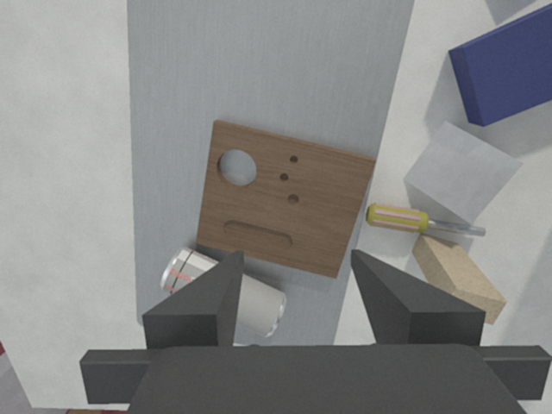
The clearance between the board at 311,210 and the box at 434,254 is 7 cm.
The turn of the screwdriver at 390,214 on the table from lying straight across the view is 7 deg.
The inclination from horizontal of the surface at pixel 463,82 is 90 deg.
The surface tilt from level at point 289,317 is 0 deg.
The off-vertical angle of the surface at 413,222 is 81 deg.
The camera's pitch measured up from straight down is 22 deg.
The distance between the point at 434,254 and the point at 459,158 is 9 cm.
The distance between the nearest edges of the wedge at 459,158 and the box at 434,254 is 4 cm.
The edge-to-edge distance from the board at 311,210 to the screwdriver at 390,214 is 1 cm.
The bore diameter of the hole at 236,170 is 4 cm.
